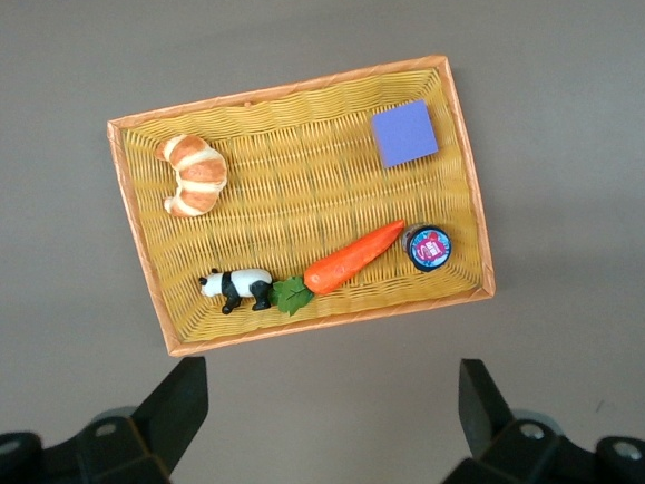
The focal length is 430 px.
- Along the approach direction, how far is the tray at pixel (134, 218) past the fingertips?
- The along-axis distance from the fingertips to the tray at pixel (134, 218) works out to 33.5 centimetres.
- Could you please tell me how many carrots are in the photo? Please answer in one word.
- One
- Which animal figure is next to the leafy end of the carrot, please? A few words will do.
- A toy panda
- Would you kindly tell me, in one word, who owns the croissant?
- Unknown
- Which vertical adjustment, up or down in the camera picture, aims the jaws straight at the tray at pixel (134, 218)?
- In the wrist camera image, pointing straight at the tray at pixel (134, 218) requires the gripper to move up.
